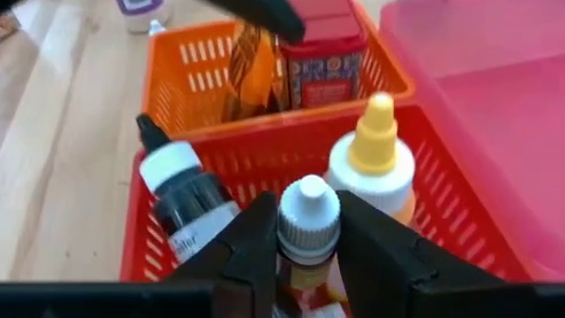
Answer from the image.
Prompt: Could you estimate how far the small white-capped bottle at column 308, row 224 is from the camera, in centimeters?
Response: That's 8.6 centimeters.

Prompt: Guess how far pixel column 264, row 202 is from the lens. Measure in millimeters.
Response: Its depth is about 97 millimeters.

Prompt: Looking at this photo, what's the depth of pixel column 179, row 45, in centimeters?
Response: Depth: 26.0 centimeters.

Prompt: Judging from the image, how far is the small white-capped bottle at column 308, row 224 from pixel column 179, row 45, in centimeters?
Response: That's roughly 21.5 centimeters.

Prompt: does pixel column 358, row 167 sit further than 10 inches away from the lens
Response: nope

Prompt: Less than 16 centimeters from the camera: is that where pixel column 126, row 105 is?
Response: nope

